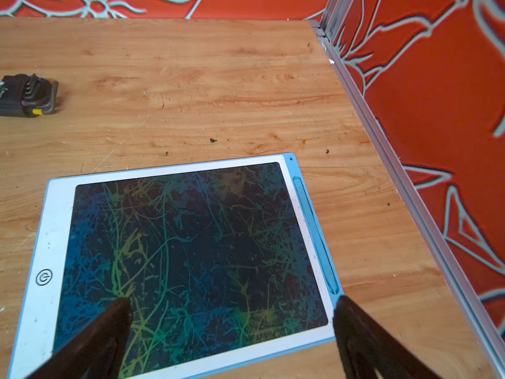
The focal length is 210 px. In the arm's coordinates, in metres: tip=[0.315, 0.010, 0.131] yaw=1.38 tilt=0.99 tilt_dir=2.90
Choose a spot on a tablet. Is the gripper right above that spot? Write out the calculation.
Tablet: at (199, 240)
Spot straight below the gripper: (225, 315)
Gap right in the image ≈ -0.028 m
Gap up in the image ≈ 0.062 m
Image right, in the arm's axes = (cos(yaw), sin(yaw)) = (cos(1.38), sin(1.38)) = (0.190, 0.982)
Image up, in the arm's axes = (-sin(yaw), cos(yaw)) = (-0.982, 0.190)
Move = gap right × image right + gap up × image up = -0.028 × (0.190, 0.982) + 0.062 × (-0.982, 0.190) = (-0.066, -0.016) m
New position = tip + move = (0.315, 0.010) + (-0.066, -0.016) = (0.249, -0.006) m
Length of the move = √((-0.066)² + (-0.016)²) = 0.068 m
Lined up (within 0.02 m)? 0.068 ≥ 0.02, so no
